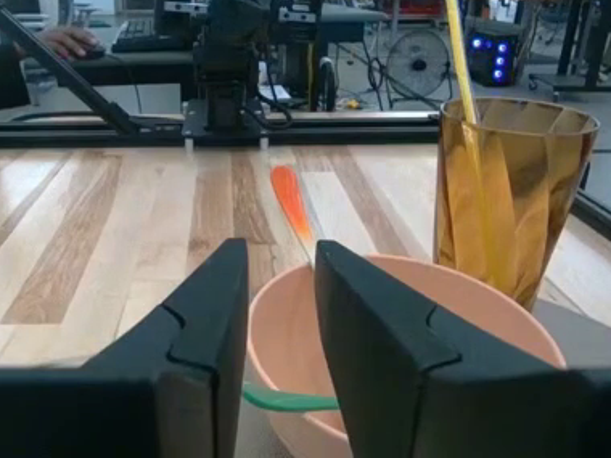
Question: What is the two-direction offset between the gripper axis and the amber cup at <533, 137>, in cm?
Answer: right: 15.3cm and down: 2.5cm

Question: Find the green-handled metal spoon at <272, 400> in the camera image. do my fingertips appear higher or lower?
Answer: higher

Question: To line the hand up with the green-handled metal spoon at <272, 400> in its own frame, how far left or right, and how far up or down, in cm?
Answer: right: 0.6cm and down: 11.0cm

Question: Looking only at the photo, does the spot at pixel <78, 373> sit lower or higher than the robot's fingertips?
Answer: lower

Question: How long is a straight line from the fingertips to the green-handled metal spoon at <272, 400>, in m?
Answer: roughly 0.132m

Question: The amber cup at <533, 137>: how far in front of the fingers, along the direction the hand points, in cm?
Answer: roughly 17.7cm

